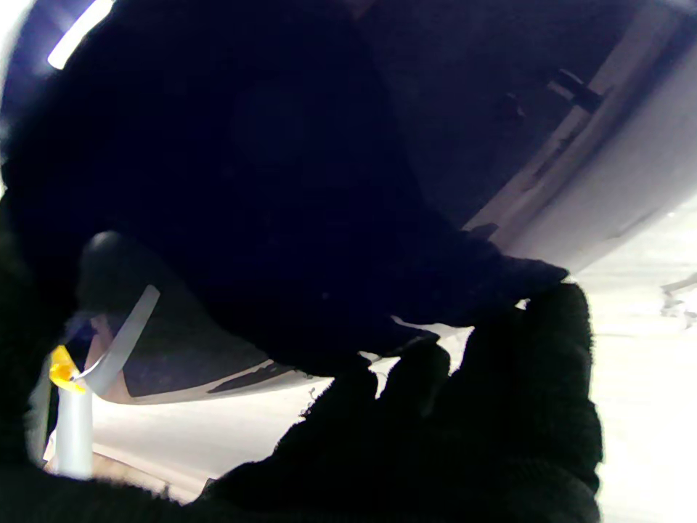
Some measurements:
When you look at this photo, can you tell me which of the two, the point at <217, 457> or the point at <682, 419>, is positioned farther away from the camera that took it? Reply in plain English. the point at <217, 457>
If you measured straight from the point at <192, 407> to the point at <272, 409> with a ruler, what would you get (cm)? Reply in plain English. They're about 9.6 centimetres apart.
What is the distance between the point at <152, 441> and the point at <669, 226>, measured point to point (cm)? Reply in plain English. I get 54.3 centimetres.
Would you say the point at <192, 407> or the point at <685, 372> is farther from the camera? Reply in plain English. the point at <192, 407>
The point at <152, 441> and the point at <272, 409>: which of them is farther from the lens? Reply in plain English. The point at <152, 441> is the farther one.
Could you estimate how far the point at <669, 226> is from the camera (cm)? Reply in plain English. That's 12.8 centimetres.
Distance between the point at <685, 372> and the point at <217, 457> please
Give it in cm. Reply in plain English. I'd say 44.2 centimetres.
